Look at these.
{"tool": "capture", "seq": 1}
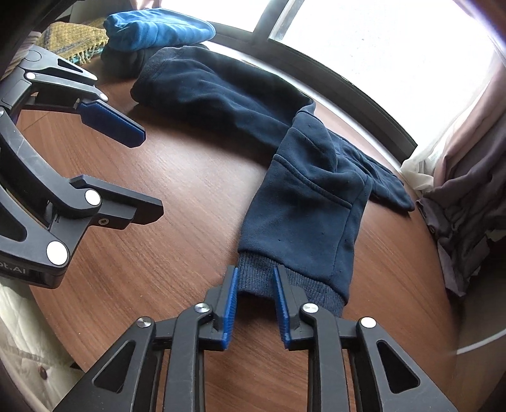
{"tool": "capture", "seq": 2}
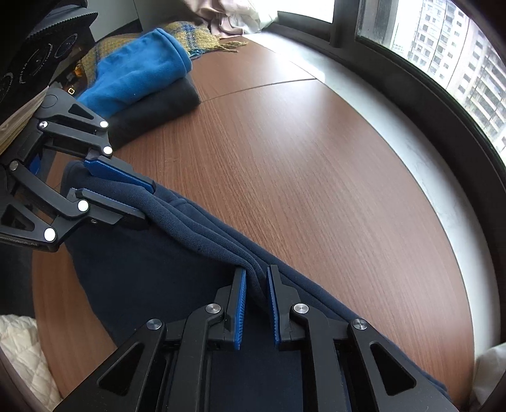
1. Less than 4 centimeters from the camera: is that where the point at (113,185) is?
no
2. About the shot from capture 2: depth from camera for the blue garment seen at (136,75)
The depth is 18.0 centimeters.
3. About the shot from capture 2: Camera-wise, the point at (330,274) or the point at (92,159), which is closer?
It's the point at (92,159).
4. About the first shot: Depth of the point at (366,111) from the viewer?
The depth is 48.4 centimeters.
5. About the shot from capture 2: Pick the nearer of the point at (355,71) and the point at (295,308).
The point at (295,308) is in front.
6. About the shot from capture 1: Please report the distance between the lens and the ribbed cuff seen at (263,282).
About 12.8 centimeters from the camera.
